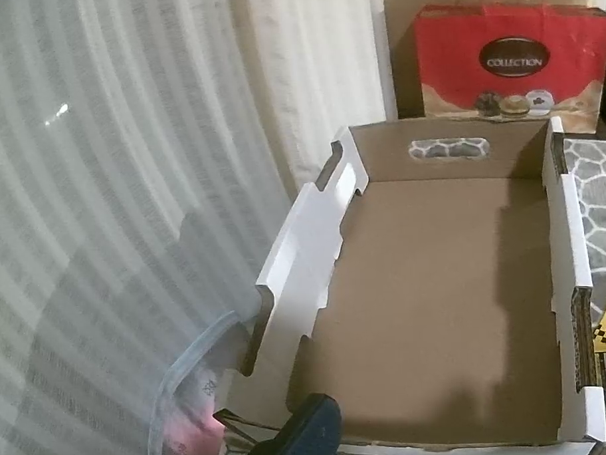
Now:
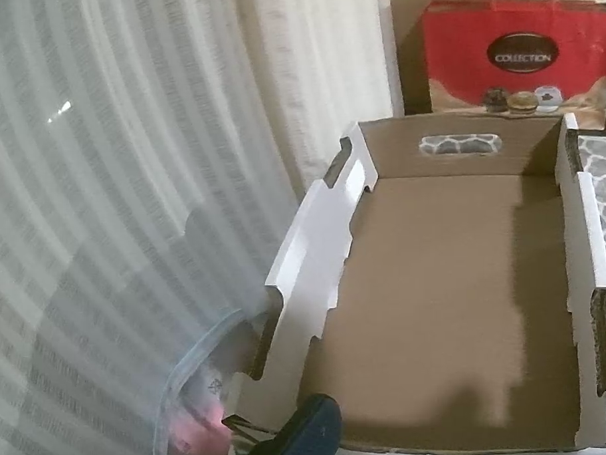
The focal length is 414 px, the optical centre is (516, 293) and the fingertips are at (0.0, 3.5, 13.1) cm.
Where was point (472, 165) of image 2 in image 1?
[461, 168]
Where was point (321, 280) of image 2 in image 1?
[311, 280]
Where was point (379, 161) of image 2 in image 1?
[369, 165]
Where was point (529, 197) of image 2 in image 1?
[516, 200]
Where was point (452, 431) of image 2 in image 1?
[436, 428]
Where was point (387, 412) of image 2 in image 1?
[376, 410]
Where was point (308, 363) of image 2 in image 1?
[298, 361]
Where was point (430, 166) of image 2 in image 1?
[420, 170]
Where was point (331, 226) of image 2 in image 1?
[322, 228]
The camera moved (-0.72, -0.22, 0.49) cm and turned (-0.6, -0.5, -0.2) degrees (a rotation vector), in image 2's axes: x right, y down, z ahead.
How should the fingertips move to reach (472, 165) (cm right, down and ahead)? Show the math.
Match in image 1: (461, 168)
Lens distortion: small
Corrected for the turn = (461, 168) rotated by (0.6, 0.5, 0.2) degrees = (465, 163)
Shift in x = 465 - 472 = -7 px, too small to triangulate
Depth by eye ≈ 30.3 cm
Right of the camera ≈ -3.3 cm
Down from the camera ≈ -9.8 cm
Offset = (right, down, depth) - fingertips = (-3.3, -9.8, 30.3) - (0.0, 3.5, 13.1) = (-3.3, -13.3, 17.2) cm
Is that point where the fingertips would close? no
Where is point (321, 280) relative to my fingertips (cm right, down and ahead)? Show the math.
Match in image 1: (311, 280)
Lens distortion: too large to triangulate
Depth by eye ≈ 22.7 cm
Right of the camera ≈ -11.6 cm
Down from the camera ≈ -0.8 cm
Offset = (right, down, depth) - fingertips = (-11.6, -0.8, 22.7) - (0.0, 3.5, 13.1) = (-11.6, -4.3, 9.6) cm
Is that point where the fingertips would close? no
